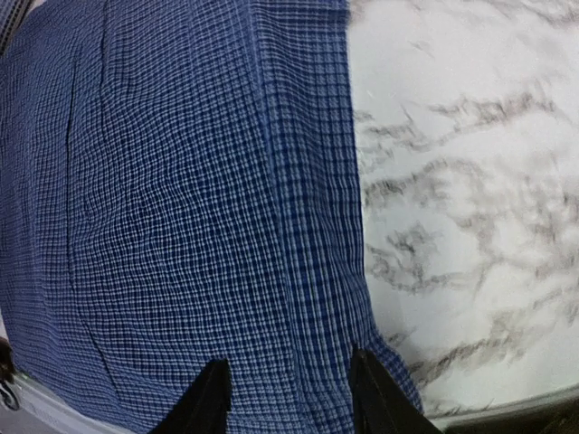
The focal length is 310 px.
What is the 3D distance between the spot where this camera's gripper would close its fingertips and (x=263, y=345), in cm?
11.8

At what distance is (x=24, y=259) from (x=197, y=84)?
1.018 feet

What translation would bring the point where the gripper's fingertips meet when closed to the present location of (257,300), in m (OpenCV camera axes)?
(-0.018, 0.007, 0.113)

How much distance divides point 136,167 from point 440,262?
0.242 m

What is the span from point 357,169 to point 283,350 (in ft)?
0.430

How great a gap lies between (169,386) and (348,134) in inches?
9.53

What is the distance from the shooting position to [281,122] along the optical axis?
0.594 feet

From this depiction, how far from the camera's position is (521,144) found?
0.163 m

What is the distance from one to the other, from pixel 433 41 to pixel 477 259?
15.4 cm

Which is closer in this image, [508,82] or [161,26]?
[508,82]

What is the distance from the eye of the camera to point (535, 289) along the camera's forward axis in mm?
157

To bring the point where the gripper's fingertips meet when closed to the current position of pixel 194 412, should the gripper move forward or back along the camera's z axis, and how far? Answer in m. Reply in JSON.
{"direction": "back", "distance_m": 0.023}

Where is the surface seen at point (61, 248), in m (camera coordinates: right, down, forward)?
(-0.227, 0.034, 0.266)

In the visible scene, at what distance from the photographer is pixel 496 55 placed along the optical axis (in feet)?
0.550

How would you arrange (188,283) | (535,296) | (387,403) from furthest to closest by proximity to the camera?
(188,283)
(535,296)
(387,403)

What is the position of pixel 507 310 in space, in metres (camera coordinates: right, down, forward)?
(0.150, 0.063, 0.163)

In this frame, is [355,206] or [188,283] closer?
[355,206]

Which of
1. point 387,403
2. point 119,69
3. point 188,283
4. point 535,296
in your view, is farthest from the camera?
point 119,69

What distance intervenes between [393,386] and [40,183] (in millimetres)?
384

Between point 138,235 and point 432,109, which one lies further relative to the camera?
point 138,235

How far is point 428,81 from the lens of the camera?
18.3 centimetres

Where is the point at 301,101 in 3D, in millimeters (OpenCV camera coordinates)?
(13, -73, 193)

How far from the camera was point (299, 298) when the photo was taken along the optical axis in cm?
16.9

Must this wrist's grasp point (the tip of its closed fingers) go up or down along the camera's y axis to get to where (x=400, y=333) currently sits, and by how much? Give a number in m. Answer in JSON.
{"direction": "down", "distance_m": 0.025}

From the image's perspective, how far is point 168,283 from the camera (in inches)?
8.95

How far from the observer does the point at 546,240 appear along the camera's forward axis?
15.6 cm

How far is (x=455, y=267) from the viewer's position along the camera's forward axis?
0.575ft
